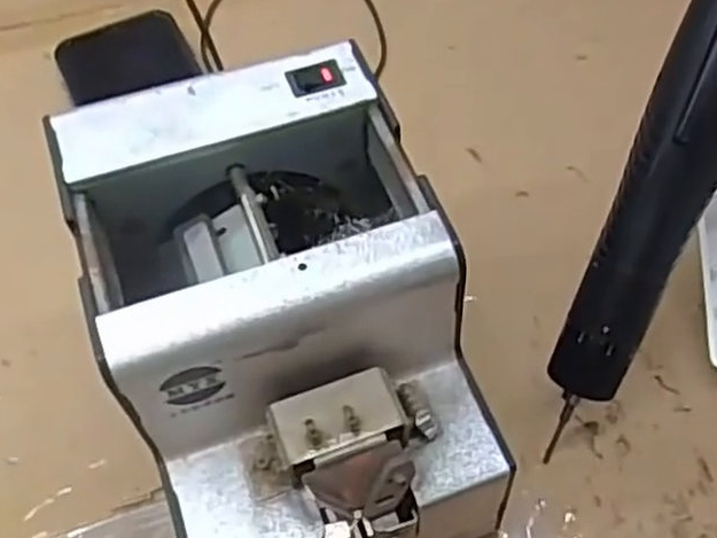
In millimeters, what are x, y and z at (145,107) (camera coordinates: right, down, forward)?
(-81, -62, 332)

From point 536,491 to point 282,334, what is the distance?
168 millimetres

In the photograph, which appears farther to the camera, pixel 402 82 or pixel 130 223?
pixel 402 82

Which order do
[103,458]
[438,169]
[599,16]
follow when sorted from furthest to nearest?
1. [599,16]
2. [438,169]
3. [103,458]

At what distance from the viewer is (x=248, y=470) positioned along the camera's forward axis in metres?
0.311

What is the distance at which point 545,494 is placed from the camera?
37.9 cm

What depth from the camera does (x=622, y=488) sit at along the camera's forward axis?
0.377 meters

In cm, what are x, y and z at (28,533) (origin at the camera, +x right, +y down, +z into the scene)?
(-14.9, 12.1, 38.3)

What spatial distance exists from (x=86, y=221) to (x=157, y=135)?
0.042 meters

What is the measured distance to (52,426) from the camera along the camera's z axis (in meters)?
0.413

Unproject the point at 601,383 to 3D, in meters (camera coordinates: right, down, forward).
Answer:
(0.109, 0.051, 0.360)

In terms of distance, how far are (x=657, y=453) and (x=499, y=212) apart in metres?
0.165

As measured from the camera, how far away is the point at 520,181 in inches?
19.28

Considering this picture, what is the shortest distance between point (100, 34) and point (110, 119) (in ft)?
0.878

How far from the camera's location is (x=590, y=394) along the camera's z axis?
364 mm

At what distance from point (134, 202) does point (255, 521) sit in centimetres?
12.9

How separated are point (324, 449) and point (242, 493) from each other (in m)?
0.039

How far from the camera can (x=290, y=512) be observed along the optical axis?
0.992 ft

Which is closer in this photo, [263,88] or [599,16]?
[263,88]

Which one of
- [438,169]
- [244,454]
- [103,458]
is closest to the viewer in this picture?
[244,454]

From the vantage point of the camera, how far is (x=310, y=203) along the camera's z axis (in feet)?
1.227

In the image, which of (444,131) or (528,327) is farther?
(444,131)

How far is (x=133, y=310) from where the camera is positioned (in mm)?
281
